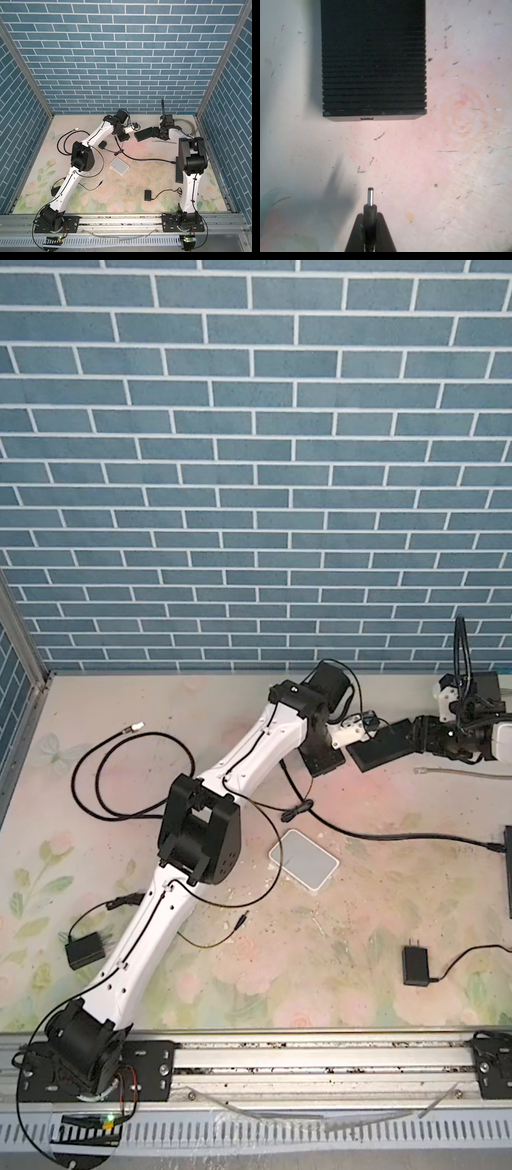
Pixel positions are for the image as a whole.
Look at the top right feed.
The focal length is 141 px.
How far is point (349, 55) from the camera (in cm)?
9.0
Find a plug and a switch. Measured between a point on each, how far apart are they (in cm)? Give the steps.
Plug: pixel (370, 199), depth ≈ 8.7 cm
Switch: pixel (373, 59), depth ≈ 8.9 cm
Offset in the image plane ≈ 8.2 cm
Depth offset = 8.9 − 8.7 = 0.2 cm
Straight-line distance = √(offset in the image plane² + depth offset²) = √(8.2² + 0.2²) = 8.2 cm
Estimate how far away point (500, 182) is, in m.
0.116
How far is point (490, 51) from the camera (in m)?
0.112
